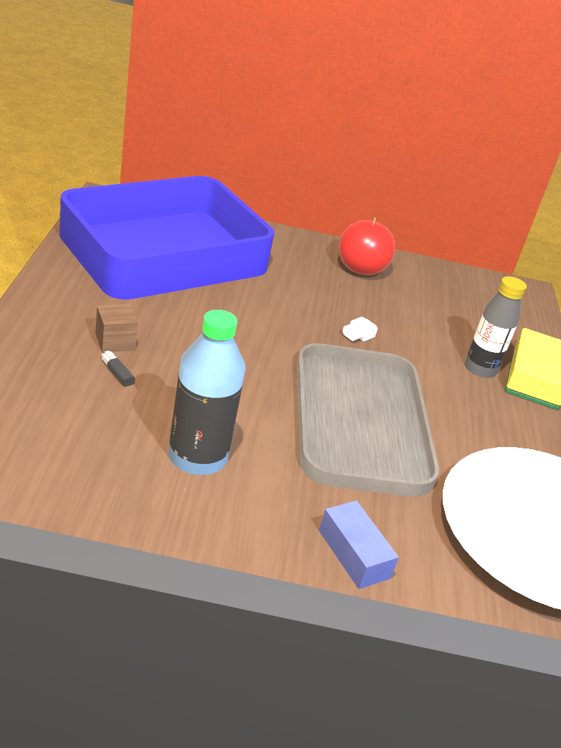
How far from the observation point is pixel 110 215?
47.44 inches

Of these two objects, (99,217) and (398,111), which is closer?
(99,217)

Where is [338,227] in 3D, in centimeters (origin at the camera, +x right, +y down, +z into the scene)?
(10.7, -27.0, 159.1)

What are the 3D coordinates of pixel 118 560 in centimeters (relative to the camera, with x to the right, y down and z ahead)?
(-7.2, 8.3, 38.2)

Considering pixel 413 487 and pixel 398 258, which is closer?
pixel 413 487

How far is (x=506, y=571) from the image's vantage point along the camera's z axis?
2.638 feet

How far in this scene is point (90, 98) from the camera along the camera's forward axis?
396.4cm

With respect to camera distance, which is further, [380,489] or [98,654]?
[380,489]

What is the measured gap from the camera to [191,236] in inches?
48.15

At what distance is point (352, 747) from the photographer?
0.425 metres

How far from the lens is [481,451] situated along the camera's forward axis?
92.4 cm

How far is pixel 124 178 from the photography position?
1.583m

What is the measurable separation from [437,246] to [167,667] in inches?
50.78

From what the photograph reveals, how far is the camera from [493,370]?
3.519ft

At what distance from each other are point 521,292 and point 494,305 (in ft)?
0.116

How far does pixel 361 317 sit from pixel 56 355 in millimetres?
385

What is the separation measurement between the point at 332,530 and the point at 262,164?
0.908m
